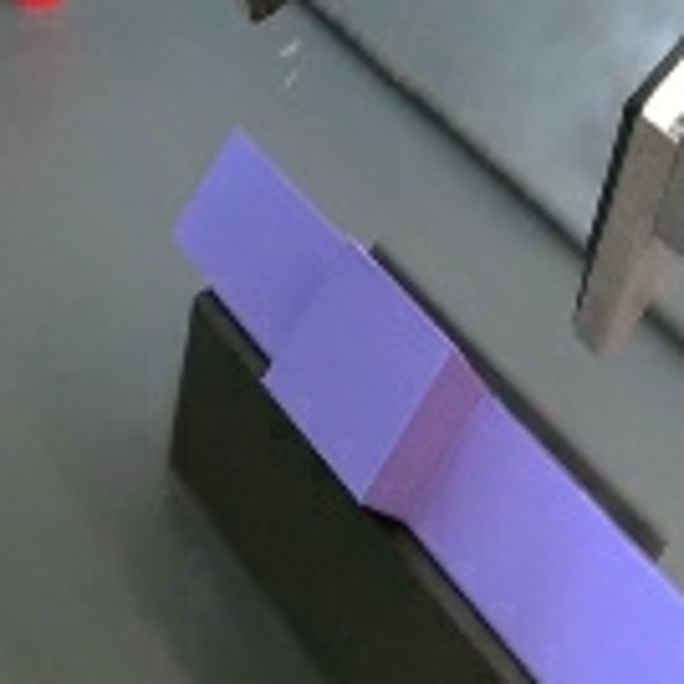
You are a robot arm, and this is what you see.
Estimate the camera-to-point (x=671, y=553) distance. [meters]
Approximately 0.286 m.
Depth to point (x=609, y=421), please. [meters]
About 0.324 m.
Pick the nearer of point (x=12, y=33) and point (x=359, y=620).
Point (x=359, y=620).
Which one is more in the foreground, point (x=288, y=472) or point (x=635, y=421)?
point (x=288, y=472)
